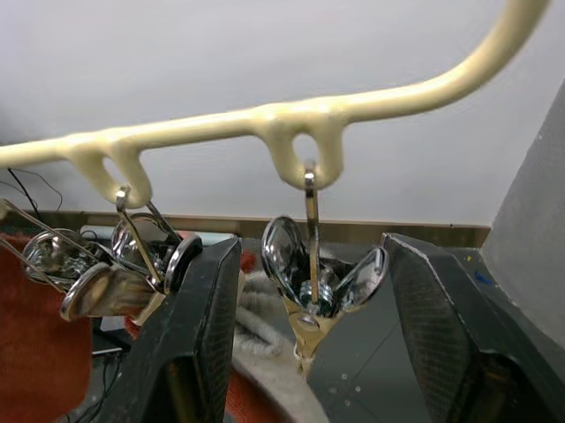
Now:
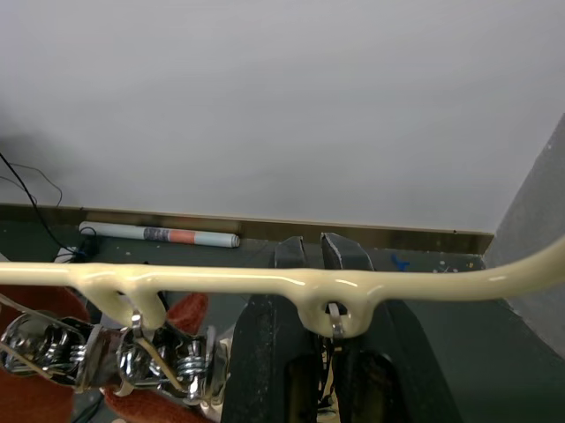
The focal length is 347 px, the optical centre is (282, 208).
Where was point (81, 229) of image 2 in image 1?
[82, 232]
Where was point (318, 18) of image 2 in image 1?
[308, 17]
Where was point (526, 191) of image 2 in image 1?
[520, 183]
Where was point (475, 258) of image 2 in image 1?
[473, 252]
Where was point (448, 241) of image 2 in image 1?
[445, 235]
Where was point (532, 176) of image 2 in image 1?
[526, 167]
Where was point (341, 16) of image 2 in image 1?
[330, 14]
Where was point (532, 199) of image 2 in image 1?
[526, 190]
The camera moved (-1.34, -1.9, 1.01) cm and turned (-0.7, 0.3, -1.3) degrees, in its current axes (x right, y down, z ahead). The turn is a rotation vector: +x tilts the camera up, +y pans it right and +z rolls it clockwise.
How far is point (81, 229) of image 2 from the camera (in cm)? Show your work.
Match in image 1: (82, 232)
Lens distortion: small
Corrected for the turn = (82, 232) rotated by (0.7, -0.3, 1.3) degrees = (79, 223)
Parallax in y = 223 - 229 = -6 px, too small to triangulate
Depth by eye ~ 119.8 cm
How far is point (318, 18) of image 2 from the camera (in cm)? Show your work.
Match in image 1: (308, 17)
Lens distortion: small
Corrected for the turn = (308, 17) rotated by (0.7, -0.3, 1.3) degrees = (311, 12)
Parallax in x = 311 - 318 = -7 px, too small to triangulate
Depth by eye ~ 67.5 cm
